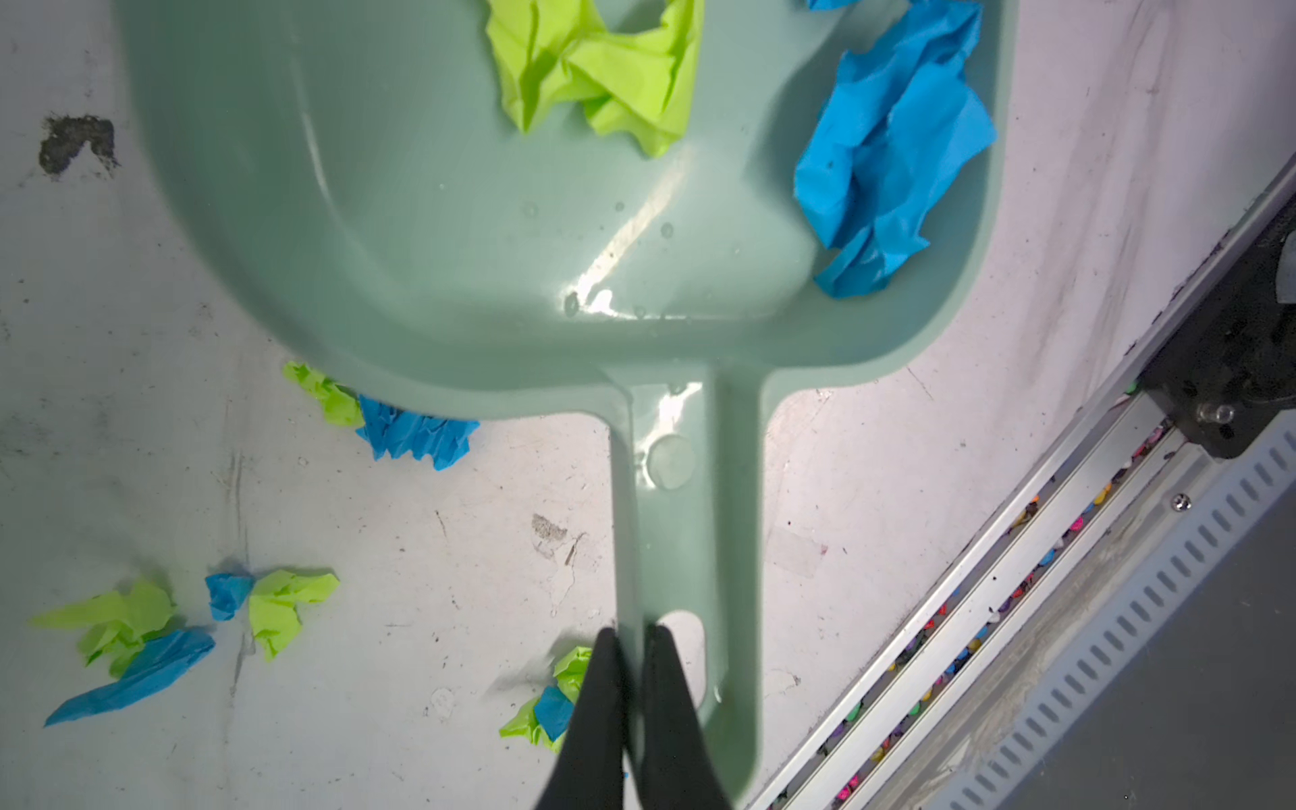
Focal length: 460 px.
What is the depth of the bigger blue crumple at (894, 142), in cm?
8.9
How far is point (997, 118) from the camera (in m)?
0.091
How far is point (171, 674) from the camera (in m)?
0.202
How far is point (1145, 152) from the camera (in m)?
0.225
